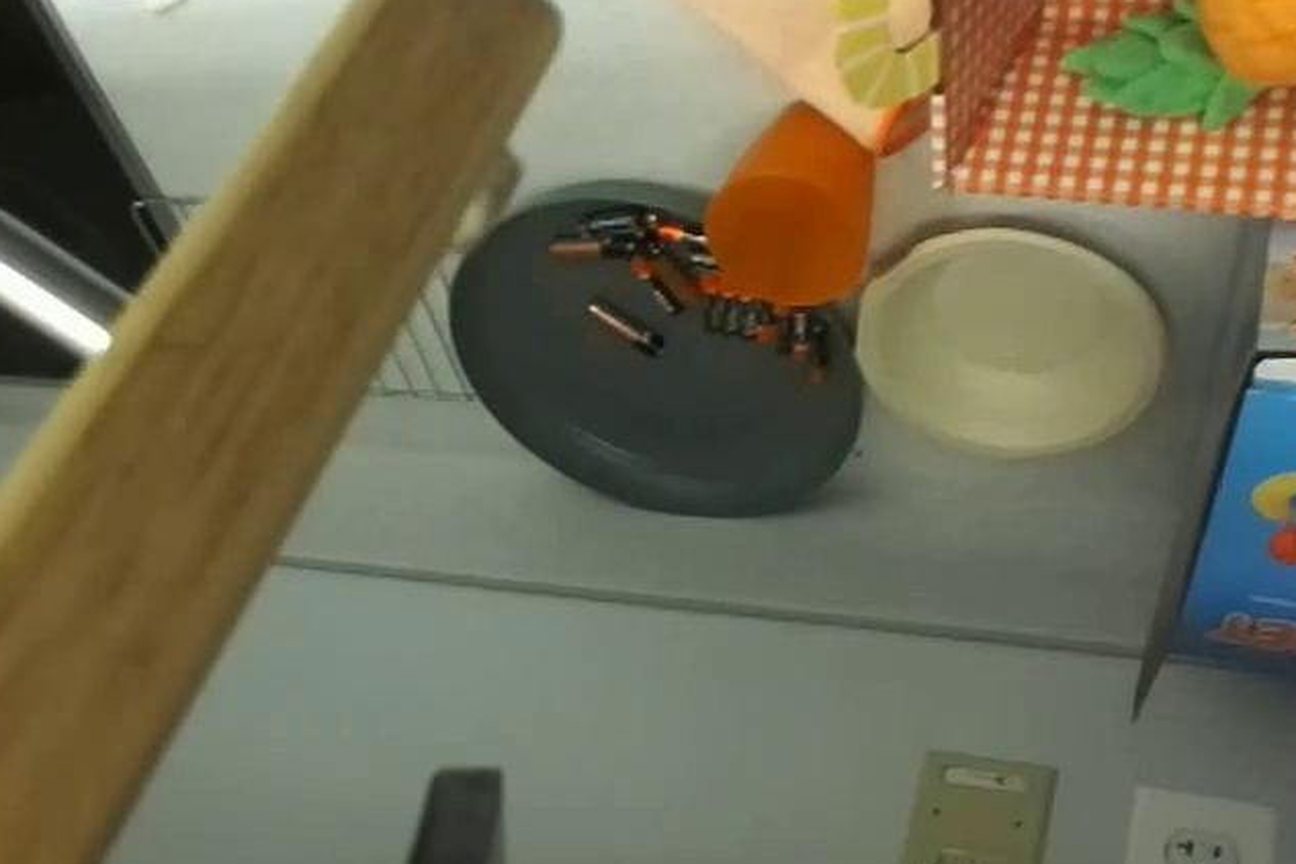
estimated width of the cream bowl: 16.0 centimetres
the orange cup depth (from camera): 72.3 centimetres
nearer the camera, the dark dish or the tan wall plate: The tan wall plate
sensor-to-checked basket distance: 63.0 centimetres
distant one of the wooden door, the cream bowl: The cream bowl
